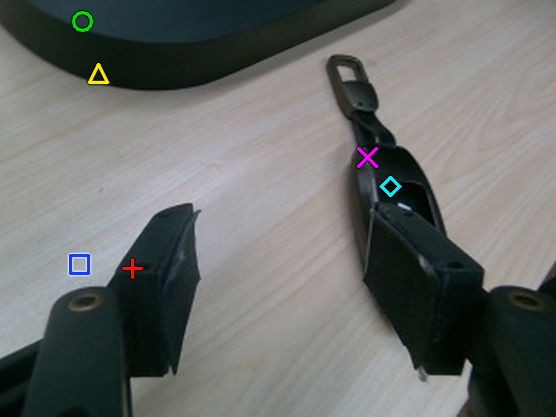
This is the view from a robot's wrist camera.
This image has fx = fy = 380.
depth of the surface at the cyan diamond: 17 centimeters.
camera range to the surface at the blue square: 13 centimeters.
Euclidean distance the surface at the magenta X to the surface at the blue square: 13 centimeters.
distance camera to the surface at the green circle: 14 centimeters.
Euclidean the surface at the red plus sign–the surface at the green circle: 12 centimeters.
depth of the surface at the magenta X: 18 centimeters.
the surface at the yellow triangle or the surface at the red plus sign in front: The surface at the red plus sign.
